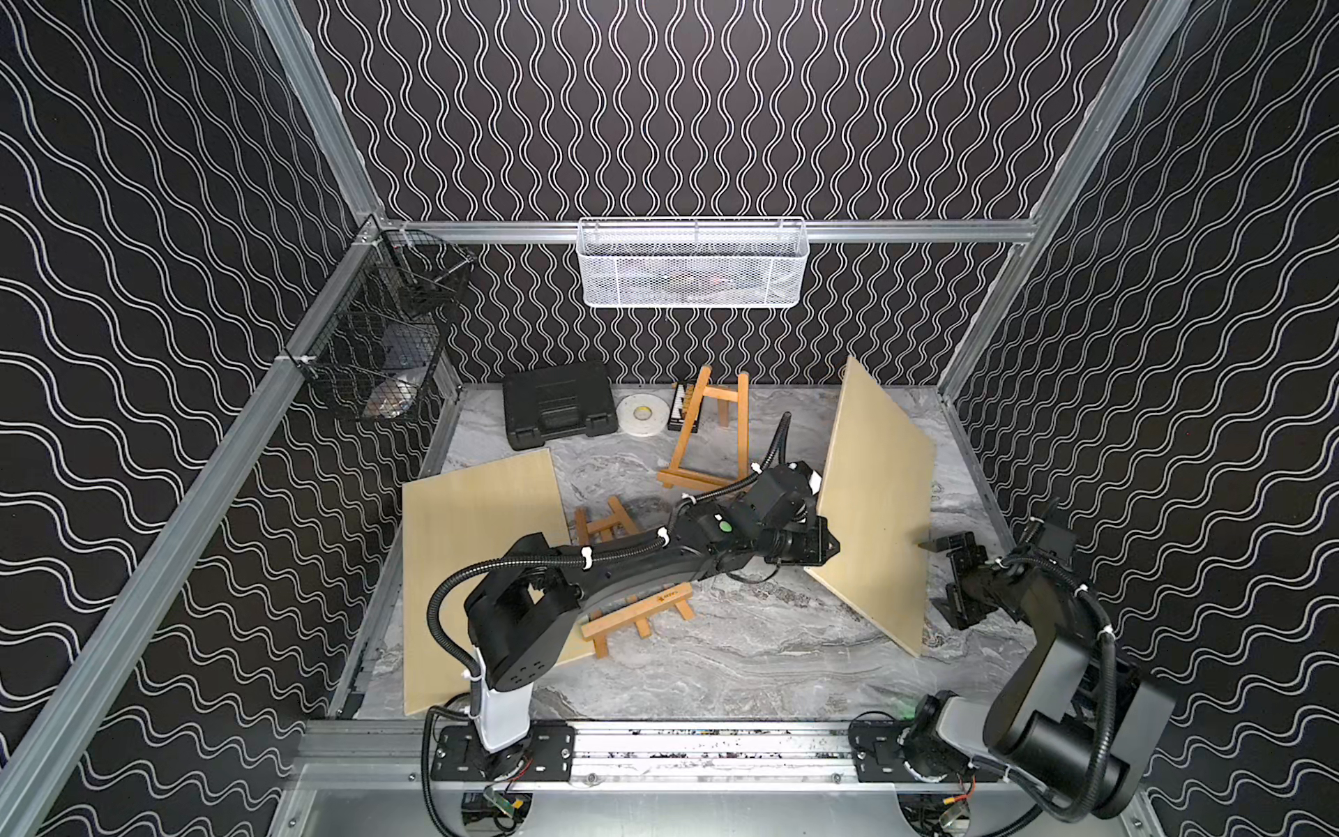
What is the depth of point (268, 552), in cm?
69.9
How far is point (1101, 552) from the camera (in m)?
0.81
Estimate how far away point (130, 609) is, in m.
0.50
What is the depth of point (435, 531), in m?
0.98
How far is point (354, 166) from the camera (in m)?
0.85
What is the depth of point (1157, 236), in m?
0.72
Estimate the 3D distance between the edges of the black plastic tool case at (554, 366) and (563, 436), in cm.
20.2
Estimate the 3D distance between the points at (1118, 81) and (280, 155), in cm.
120.6
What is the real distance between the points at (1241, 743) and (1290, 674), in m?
0.12
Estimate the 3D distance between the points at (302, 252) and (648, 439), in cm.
67.4
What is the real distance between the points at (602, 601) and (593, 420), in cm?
62.0
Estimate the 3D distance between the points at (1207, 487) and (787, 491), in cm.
52.1
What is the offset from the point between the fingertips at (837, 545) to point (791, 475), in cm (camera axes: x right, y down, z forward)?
-10.2, -11.4, -13.9
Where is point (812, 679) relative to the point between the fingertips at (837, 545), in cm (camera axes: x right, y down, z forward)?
-2.6, 22.4, 4.6
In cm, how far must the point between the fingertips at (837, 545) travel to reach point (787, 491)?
23.0
